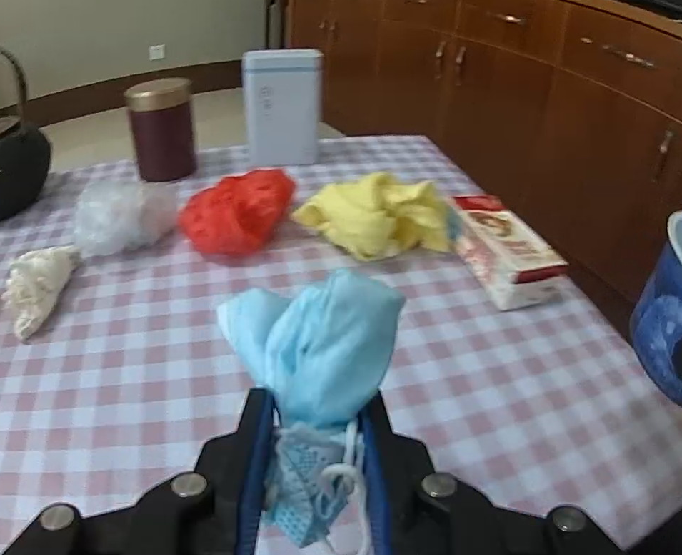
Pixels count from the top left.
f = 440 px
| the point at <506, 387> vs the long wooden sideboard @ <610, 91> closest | the point at <506, 387> |
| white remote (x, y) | no white remote in view |
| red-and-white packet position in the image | <510, 252> |
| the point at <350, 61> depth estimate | 165 centimetres |
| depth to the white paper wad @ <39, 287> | 25 centimetres |
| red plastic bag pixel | <239, 212> |
